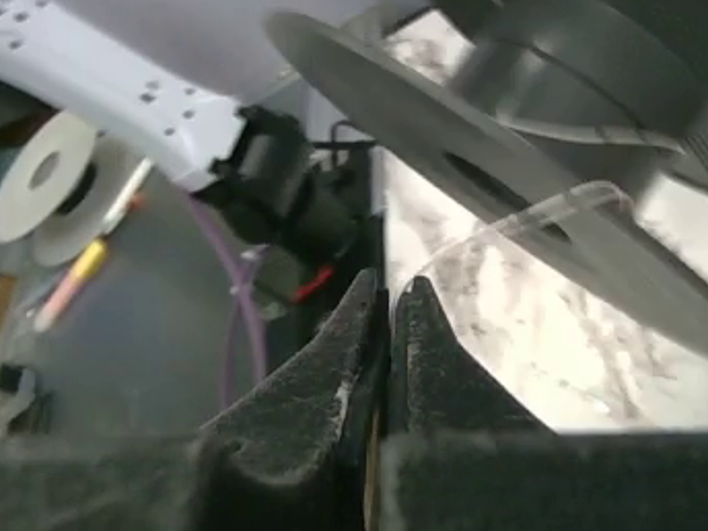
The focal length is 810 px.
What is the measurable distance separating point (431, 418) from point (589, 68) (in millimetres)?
172

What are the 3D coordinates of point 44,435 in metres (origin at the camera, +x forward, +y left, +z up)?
(0.869, 0.311, -0.169)

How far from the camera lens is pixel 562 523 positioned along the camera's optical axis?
0.032m

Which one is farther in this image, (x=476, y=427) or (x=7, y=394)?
(x=7, y=394)

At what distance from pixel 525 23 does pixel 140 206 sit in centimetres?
79.6

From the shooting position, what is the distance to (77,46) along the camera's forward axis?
537mm

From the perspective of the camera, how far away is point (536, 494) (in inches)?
1.28

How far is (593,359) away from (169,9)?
60.7 centimetres

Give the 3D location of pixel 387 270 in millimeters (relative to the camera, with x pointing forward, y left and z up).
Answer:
(647, -28, -3)

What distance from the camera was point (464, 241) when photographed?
60.5 cm

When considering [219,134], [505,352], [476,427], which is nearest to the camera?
[476,427]

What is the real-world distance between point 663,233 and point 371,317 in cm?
42.3

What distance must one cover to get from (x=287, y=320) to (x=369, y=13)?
358 mm

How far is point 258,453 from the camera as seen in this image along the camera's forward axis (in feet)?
0.239

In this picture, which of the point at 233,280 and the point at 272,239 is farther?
the point at 233,280

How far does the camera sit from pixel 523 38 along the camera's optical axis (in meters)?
0.238

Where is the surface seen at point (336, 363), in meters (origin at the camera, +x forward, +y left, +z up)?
(0.101, 0.002, -0.012)

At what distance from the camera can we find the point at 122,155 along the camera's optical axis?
1029mm

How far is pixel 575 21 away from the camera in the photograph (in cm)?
22.8

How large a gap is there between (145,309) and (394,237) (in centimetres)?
32.4

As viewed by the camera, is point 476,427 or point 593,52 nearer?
point 476,427

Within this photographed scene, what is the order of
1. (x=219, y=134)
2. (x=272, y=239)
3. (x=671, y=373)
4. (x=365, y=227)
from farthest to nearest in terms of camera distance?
(x=365, y=227) → (x=272, y=239) → (x=219, y=134) → (x=671, y=373)

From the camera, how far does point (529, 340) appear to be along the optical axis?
0.526 m
